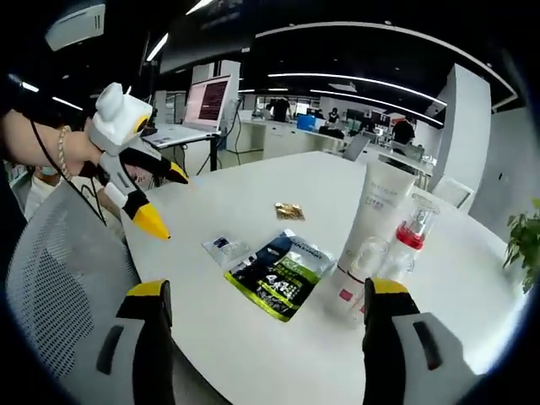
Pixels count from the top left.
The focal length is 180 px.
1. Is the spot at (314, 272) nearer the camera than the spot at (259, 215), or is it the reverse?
the spot at (314, 272)
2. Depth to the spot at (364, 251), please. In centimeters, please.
15.0 centimeters
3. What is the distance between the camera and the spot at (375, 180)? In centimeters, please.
17.4 centimeters
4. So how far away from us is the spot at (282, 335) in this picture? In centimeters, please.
17.1 centimeters
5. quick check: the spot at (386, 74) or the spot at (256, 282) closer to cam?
the spot at (256, 282)
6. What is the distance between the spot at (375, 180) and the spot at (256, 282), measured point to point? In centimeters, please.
20.5 centimeters
